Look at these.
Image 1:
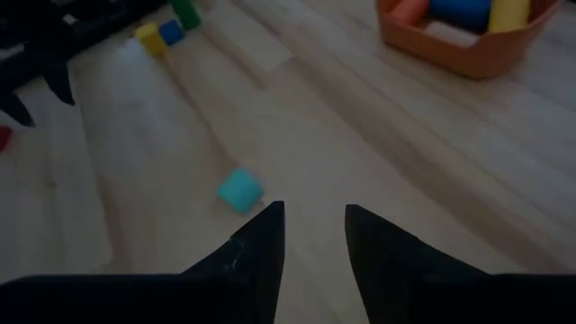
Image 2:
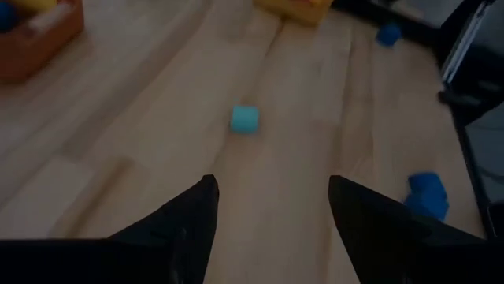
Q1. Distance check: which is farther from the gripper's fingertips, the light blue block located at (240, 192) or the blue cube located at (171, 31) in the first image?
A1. blue cube

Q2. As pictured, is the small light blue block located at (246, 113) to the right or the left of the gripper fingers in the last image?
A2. left

